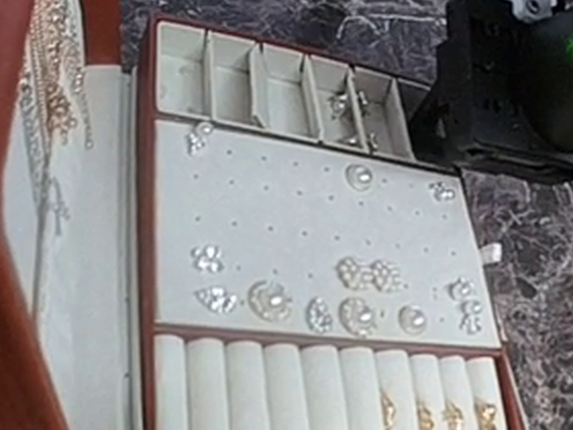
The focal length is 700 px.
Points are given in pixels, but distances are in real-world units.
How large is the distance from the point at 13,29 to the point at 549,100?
227 millimetres

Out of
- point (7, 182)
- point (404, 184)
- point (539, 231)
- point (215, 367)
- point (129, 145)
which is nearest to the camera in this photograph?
point (7, 182)

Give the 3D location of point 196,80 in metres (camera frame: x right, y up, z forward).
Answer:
(-0.038, 0.058, 0.294)

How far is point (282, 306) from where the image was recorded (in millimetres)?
250

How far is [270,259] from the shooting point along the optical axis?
0.259m

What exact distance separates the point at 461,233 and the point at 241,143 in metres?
0.106

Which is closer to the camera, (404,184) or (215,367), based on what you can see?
(215,367)

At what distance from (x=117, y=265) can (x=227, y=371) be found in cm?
5.7

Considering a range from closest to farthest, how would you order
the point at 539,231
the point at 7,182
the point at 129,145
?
the point at 7,182, the point at 129,145, the point at 539,231

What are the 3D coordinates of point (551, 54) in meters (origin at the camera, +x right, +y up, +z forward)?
(0.099, 0.061, 0.245)

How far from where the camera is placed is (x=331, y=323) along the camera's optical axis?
0.254 meters

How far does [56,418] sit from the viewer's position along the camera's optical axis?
3.05 inches

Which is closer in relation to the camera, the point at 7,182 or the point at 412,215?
the point at 7,182

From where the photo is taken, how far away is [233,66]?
0.305 m

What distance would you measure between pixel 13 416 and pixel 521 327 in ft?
1.240

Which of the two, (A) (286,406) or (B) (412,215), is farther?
(B) (412,215)

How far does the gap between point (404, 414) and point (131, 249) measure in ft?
0.383

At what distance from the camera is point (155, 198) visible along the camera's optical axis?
25.4 centimetres

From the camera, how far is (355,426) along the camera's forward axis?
0.237m

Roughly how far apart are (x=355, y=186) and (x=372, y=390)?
89mm

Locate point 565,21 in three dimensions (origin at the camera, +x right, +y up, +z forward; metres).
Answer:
(0.104, 0.073, 0.241)

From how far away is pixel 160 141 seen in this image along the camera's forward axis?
0.267 m

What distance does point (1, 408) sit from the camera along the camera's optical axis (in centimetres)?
7.2
